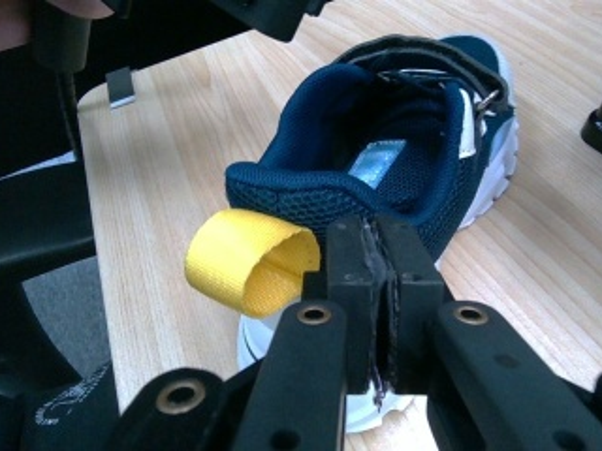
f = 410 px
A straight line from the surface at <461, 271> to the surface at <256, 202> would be 12 cm long.
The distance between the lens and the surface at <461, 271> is 19 cm.
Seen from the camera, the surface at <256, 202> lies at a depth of 12 cm.
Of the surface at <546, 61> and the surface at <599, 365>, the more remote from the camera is the surface at <546, 61>.
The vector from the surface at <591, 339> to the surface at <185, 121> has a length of 28 cm.
